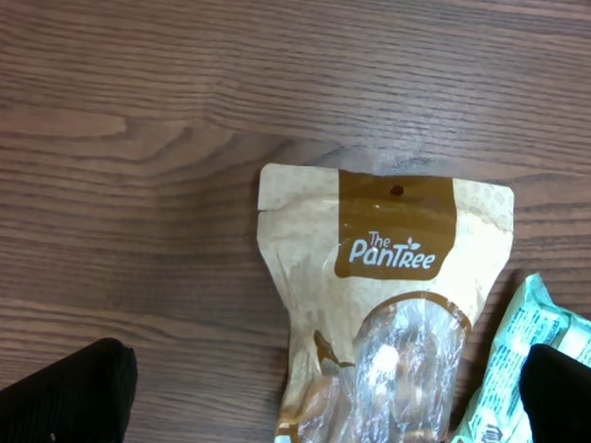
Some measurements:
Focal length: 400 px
If the robot picked up the teal packet at <538, 321>, which horizontal direction would it need to carry it to reach the tan packet at <385, 246>?
left

If someone slid the tan packet at <385, 246> over to the teal packet at <538, 321>, would it travel up or down in the frame?
down

